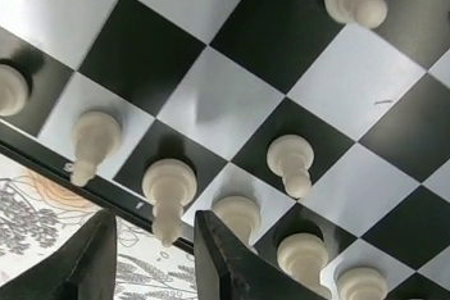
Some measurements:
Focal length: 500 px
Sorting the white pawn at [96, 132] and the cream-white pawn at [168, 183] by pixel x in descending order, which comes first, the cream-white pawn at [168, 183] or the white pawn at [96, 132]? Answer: The cream-white pawn
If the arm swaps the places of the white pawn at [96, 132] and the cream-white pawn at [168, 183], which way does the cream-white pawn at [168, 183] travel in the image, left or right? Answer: Left
